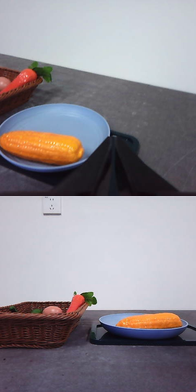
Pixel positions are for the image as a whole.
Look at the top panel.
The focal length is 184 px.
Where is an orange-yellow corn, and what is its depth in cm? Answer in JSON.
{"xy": [41, 146], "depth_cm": 27.6}
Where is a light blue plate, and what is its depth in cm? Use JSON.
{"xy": [64, 118], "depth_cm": 41.9}
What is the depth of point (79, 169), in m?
0.08
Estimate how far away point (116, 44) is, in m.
0.73
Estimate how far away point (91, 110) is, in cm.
42.1
